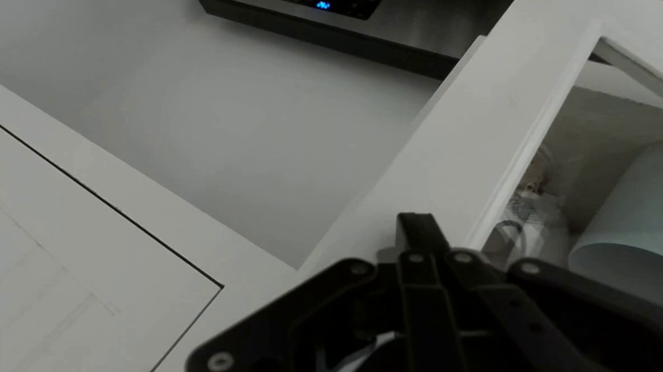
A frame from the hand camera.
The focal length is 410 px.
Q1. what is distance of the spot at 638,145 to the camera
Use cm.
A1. About 36.1 centimeters.

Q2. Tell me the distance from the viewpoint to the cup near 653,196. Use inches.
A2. Estimated at 11.8 inches.

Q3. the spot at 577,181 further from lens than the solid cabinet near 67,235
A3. yep

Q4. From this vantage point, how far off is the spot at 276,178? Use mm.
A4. The camera is 815 millimeters from the spot at 276,178.

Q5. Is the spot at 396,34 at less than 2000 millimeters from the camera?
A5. yep

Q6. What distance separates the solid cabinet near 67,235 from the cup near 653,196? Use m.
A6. Looks like 0.477 meters.

